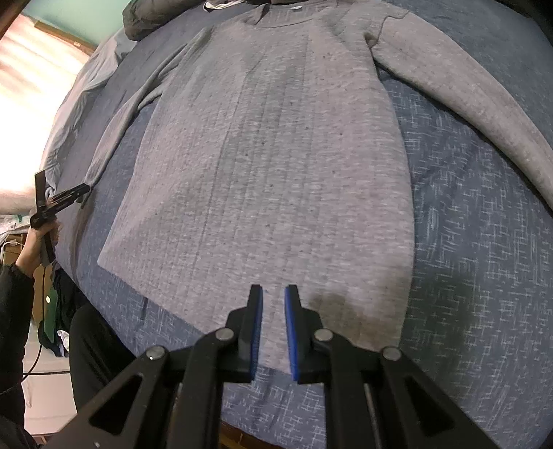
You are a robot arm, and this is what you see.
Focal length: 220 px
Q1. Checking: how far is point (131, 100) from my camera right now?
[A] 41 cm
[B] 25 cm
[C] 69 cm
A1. [A] 41 cm

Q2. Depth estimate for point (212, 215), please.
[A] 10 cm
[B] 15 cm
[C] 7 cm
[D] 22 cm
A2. [D] 22 cm

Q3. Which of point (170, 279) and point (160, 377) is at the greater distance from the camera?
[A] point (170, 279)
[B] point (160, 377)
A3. [A] point (170, 279)

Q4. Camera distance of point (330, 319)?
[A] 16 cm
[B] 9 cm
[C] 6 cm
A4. [A] 16 cm

